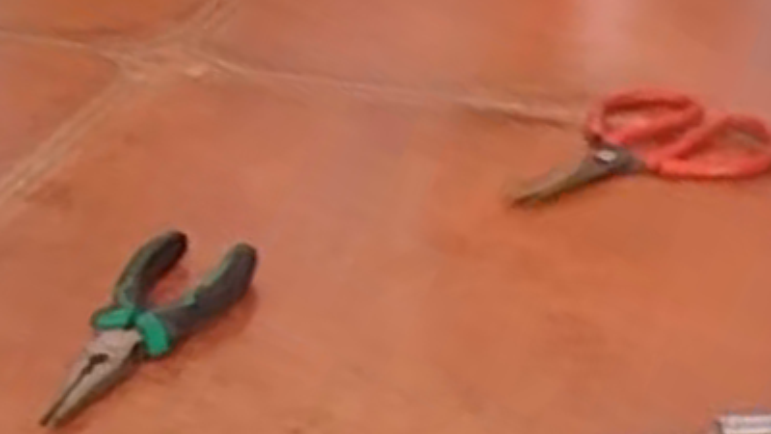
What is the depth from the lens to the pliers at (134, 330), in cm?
67.4
